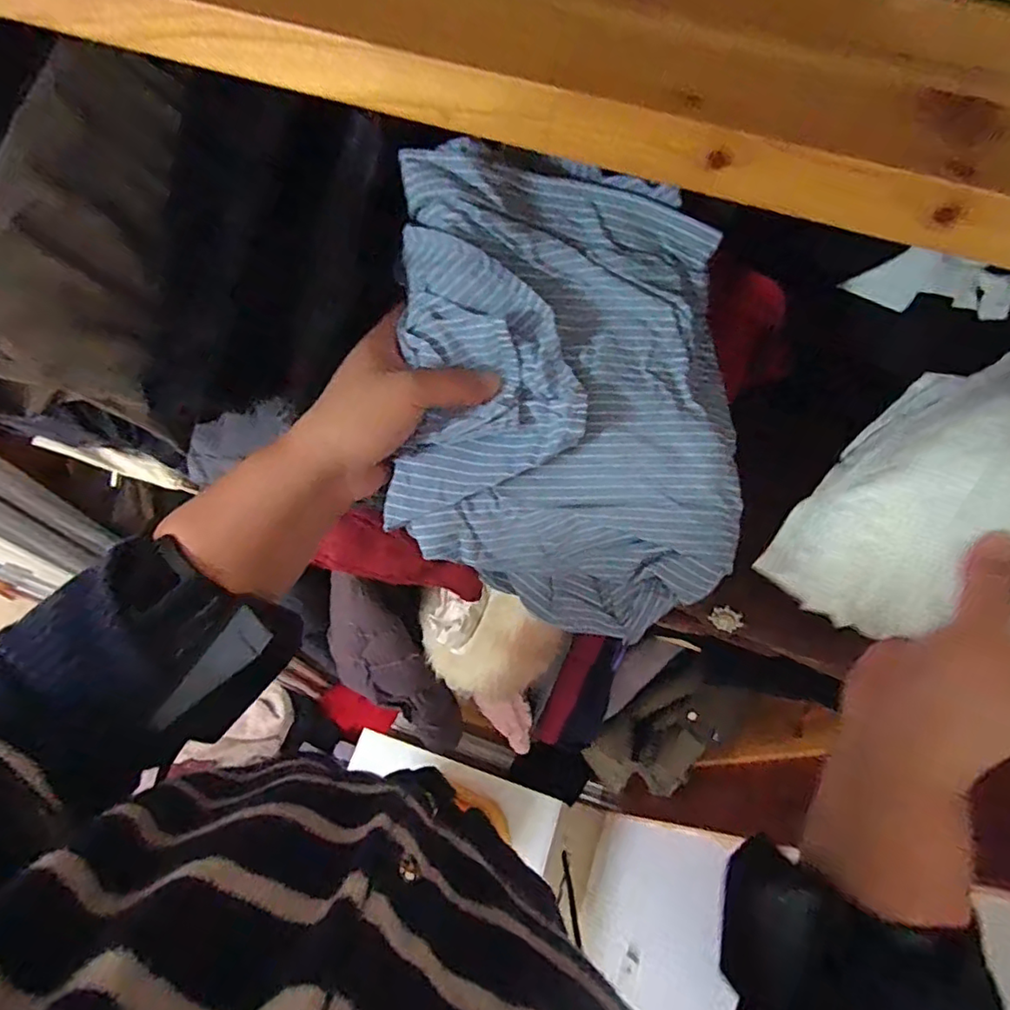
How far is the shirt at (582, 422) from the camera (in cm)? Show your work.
Edges: (567, 160), (567, 633)
True size: about 26.9 cm
Size in the image = 633 - 160 = 473 px
Focal length: about 590 px
Distance from the camera = focal length * true size / size in the image = 590 * 26.9 / 473 = 33.6 cm
